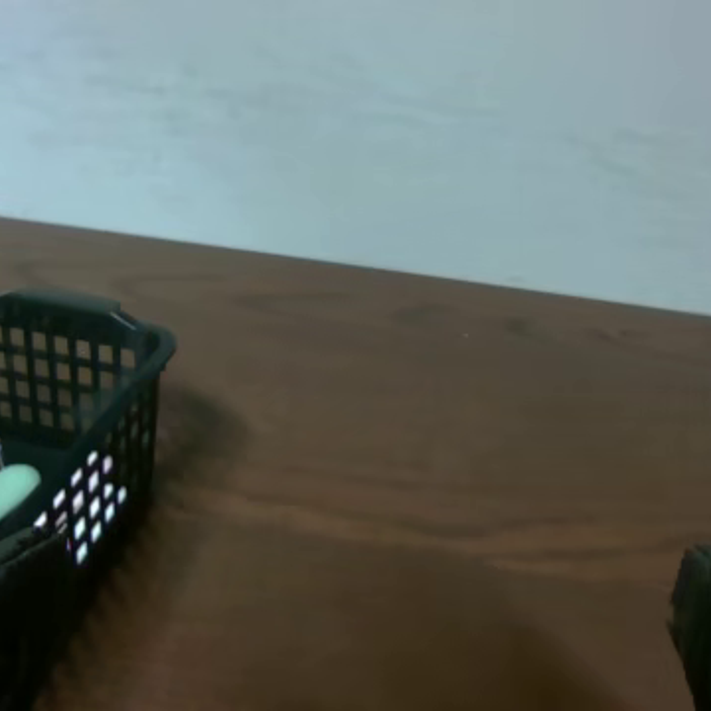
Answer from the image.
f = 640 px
How far ahead of the fingertips, along the approach axis, is the black basket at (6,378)? -> 23.1 cm
Where does the black basket sit laterally compared with the fingertips? -> Left 19.4 cm
